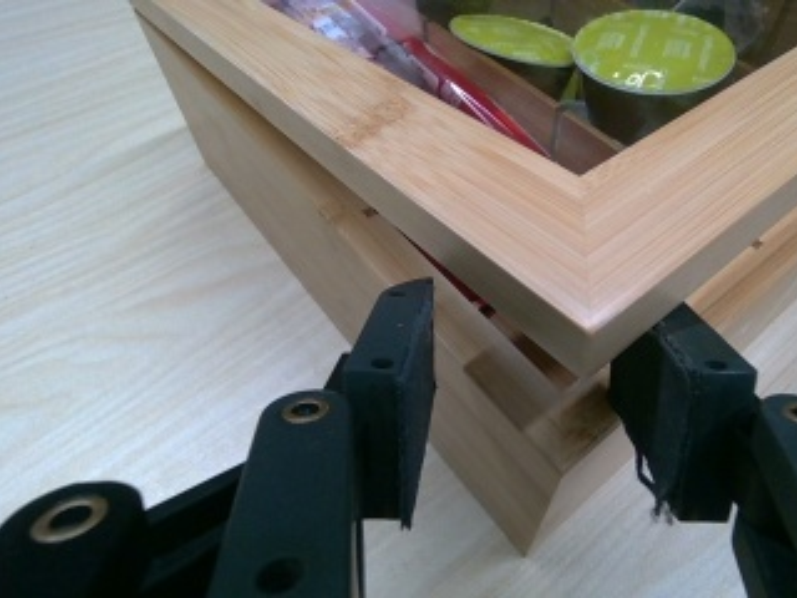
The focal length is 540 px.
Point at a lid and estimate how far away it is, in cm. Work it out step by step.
Location: (653, 53)
Endpoints: (574, 52), (733, 52)
Size in pixels = 733 - 574 = 159 px
Actual size ~ 5.2 cm
Depth = focal length * actual size / size in pixels = 540 * 5.2 / 159 = 17.7 cm
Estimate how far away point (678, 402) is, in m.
0.07
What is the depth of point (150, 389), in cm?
18.9
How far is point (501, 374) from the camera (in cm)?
11.2
